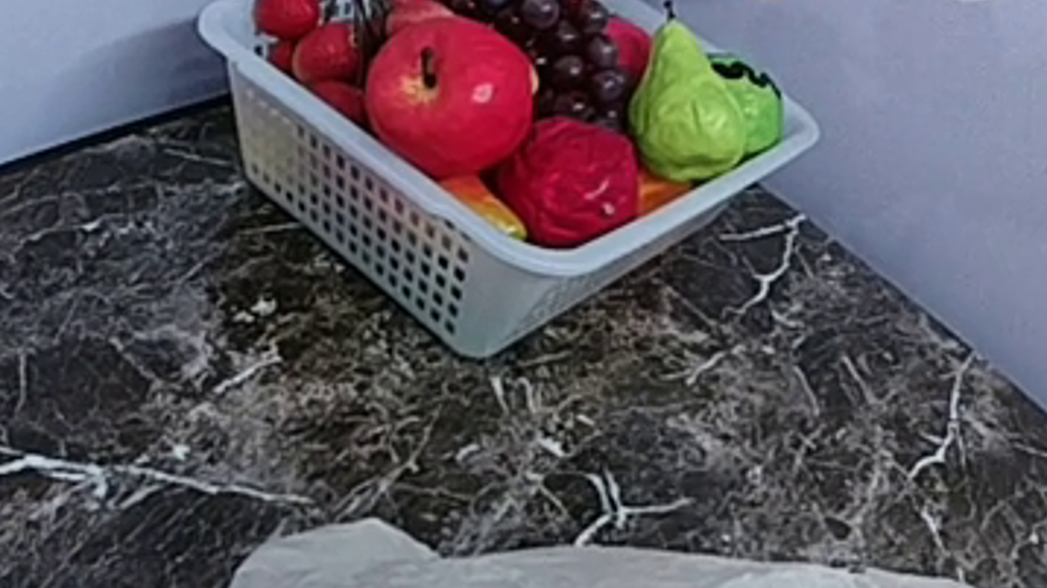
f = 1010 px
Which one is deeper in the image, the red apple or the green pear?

the green pear

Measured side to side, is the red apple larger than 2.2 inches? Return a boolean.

true

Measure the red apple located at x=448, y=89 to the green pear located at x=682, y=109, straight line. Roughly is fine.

about 6 inches

